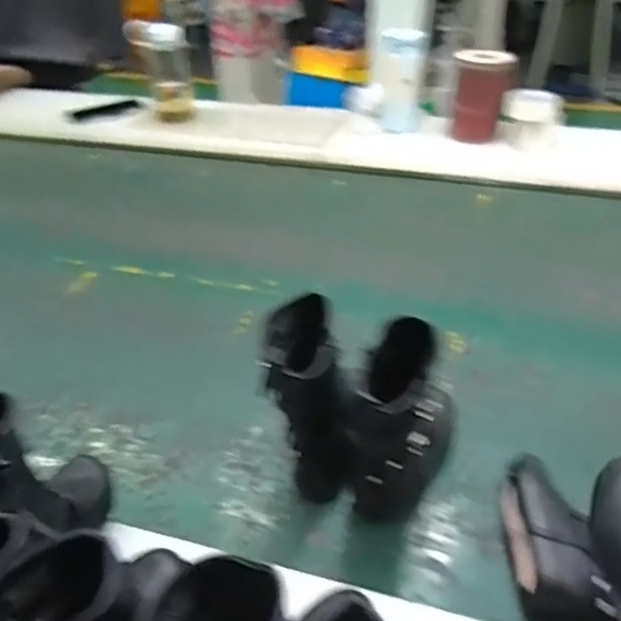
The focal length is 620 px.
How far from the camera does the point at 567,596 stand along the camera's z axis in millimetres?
470

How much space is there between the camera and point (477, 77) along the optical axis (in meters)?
1.20

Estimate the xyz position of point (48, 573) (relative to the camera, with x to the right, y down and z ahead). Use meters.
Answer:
(-0.123, 0.123, 0.293)

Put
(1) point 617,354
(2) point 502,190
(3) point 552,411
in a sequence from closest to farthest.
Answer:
(3) point 552,411 → (1) point 617,354 → (2) point 502,190

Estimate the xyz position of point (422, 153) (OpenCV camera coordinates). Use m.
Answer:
(0.232, -0.325, 1.295)

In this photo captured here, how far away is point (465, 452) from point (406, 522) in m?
0.13

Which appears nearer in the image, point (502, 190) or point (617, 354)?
point (617, 354)

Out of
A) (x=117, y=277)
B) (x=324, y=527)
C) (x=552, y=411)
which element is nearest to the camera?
(x=324, y=527)

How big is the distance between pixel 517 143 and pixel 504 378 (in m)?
0.70

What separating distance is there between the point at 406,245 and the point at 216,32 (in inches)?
32.68

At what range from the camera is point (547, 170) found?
124.6 cm

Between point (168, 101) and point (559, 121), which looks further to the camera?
point (168, 101)

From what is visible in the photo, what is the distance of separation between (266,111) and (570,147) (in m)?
0.64

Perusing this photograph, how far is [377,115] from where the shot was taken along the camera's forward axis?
1333mm

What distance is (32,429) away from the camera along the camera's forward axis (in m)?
0.67

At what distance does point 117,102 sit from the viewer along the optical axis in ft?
4.75

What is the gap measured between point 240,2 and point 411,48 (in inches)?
23.31

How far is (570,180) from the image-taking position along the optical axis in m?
1.24

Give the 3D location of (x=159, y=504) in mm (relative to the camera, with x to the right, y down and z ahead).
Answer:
(-143, 184, 595)

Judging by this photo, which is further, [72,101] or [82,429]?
[72,101]

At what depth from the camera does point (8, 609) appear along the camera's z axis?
0.28 m

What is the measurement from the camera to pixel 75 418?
27.88 inches

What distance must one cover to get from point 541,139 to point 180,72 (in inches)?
29.60
